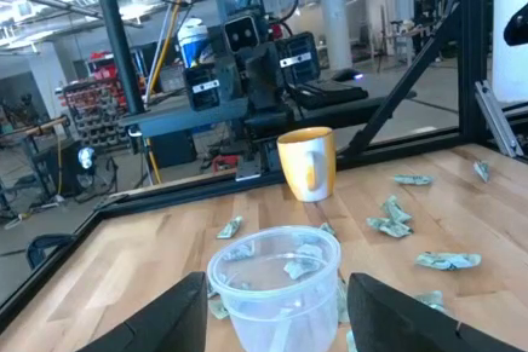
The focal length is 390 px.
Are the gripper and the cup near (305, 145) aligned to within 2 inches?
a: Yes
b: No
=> b
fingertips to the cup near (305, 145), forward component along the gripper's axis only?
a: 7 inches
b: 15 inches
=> b
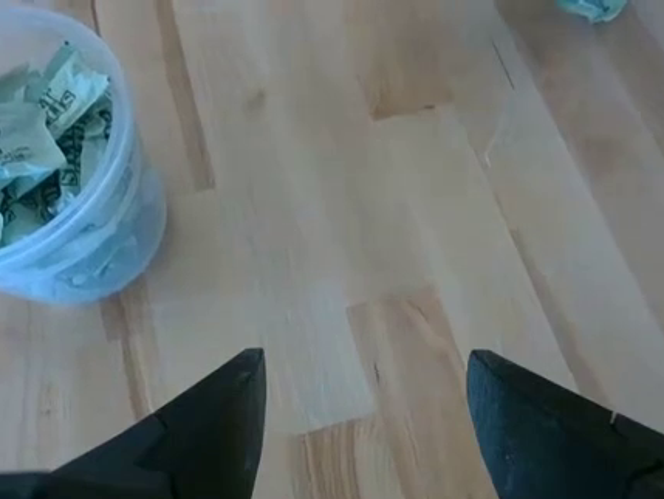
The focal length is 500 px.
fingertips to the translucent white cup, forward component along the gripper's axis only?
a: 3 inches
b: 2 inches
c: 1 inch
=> a
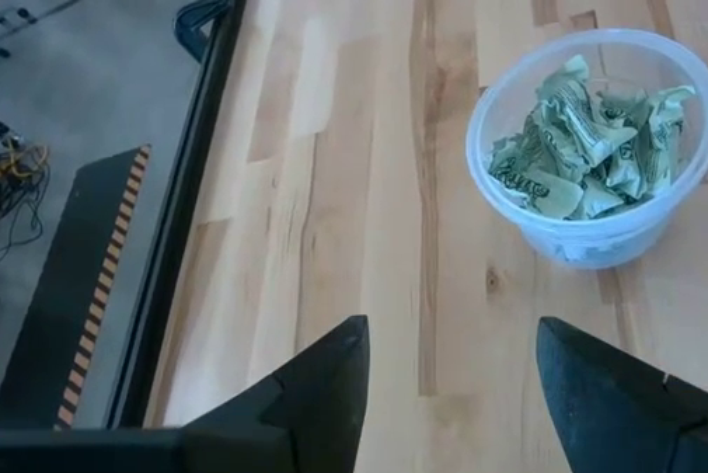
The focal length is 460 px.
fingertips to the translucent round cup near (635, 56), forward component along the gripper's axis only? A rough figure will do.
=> 5 inches.
